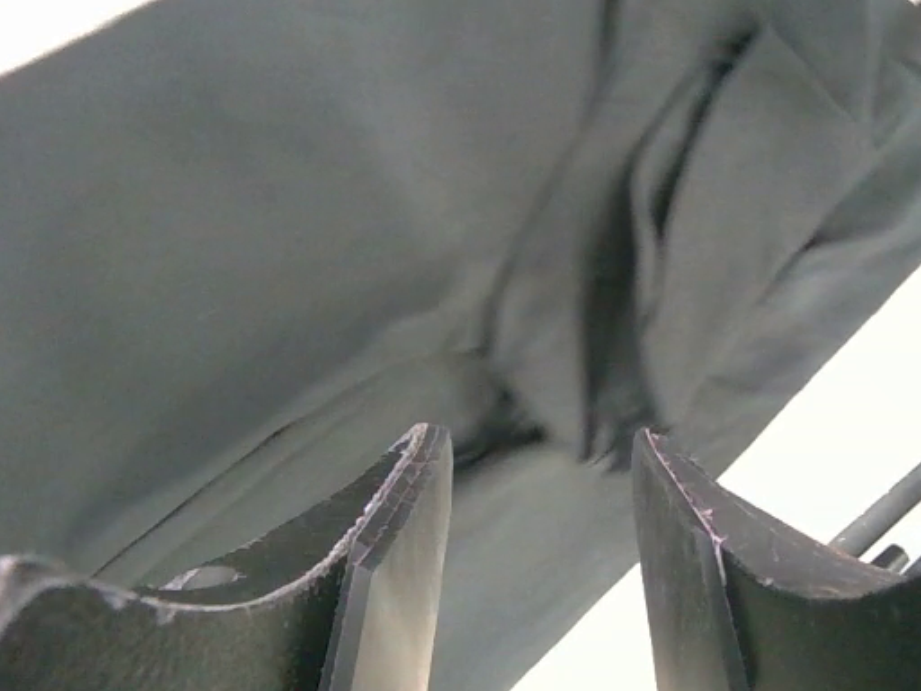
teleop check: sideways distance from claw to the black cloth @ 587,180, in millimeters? right: 14
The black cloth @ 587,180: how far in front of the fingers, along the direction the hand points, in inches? 4.2
